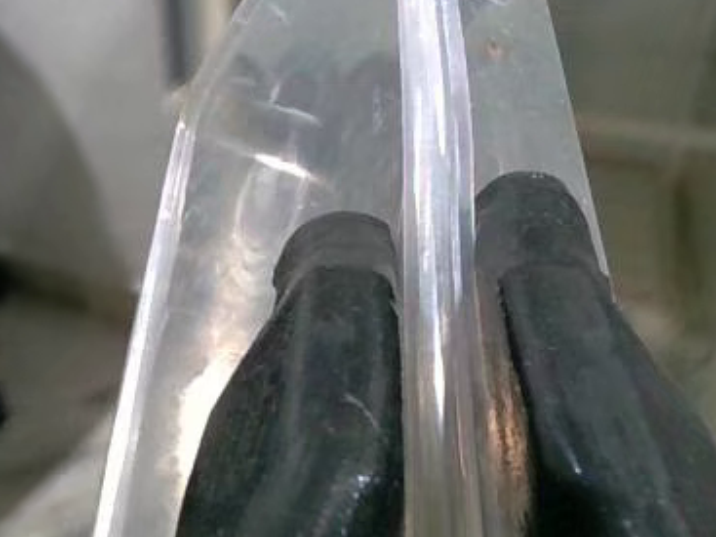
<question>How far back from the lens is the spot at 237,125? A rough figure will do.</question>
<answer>It's about 20 cm away.</answer>
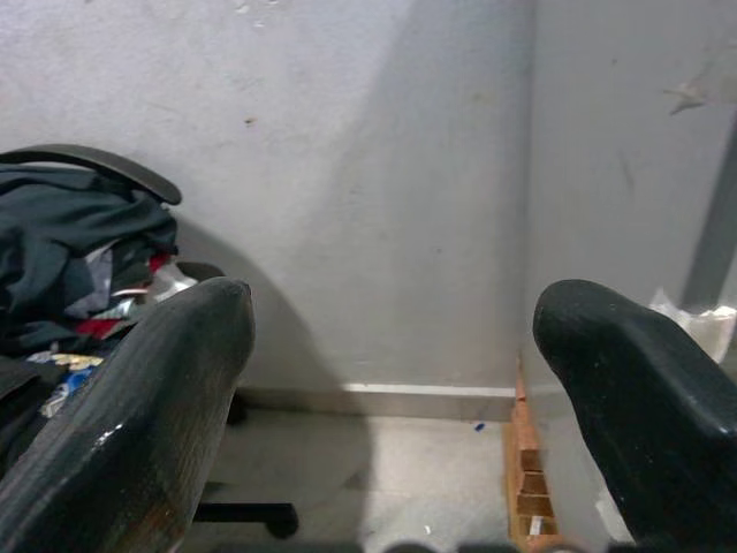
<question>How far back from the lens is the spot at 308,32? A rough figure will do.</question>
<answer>It's about 61 cm away.</answer>
